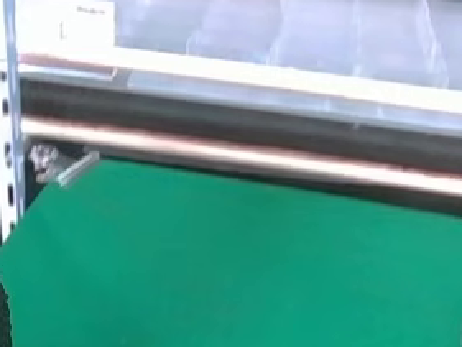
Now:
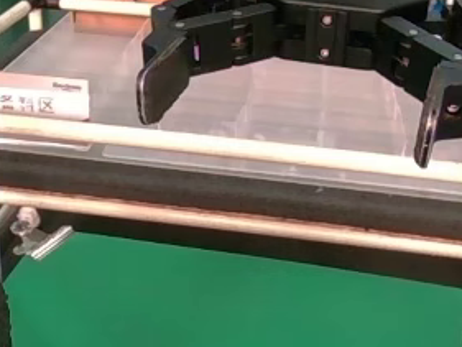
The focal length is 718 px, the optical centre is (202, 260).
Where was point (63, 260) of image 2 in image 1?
[89, 188]
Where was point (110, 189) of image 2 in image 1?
[135, 121]
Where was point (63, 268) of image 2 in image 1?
[90, 196]
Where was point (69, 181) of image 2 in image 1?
[93, 111]
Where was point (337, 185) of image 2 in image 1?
[375, 121]
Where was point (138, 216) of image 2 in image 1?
[165, 149]
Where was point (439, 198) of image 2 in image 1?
out of view
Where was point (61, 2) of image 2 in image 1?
out of view
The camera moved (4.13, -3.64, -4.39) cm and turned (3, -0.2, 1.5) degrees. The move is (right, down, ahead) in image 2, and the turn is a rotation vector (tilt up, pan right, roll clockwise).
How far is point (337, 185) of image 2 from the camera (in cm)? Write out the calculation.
Match in image 1: (375, 121)
Lens distortion: small
Corrected for the turn = (375, 121) rotated by (-3, 0.2, -1.5) degrees = (373, 155)
Parallax in x = 373 - 337 = 36 px
Pixels from centre = 373 - 202 = 171 px
Depth = (focal length * move right - pixels from centre * move ahead) / parallax = (718 * 4.13 - 171 * (-4.39)) / 36 = (2965.34 - (-750.69)) / 36 = 3716.03 / 36 = 103.2 cm
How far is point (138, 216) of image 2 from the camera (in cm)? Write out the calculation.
Match in image 1: (165, 149)
Lens distortion: small
Corrected for the turn = (165, 149) rotated by (-3, 0.2, -1.5) degrees = (165, 188)
Parallax in y = 188 - 216 = -28 px
Pixels from centre = 188 - 260 = -72 px
Depth = (focal length * move down - pixels from centre * move ahead) / parallax = (718 * (-3.64) - (-72) * (-4.39)) / (-28) = (-2613.52 - 316.08) / (-28) = -2929.6 / (-28) = 104.6 cm
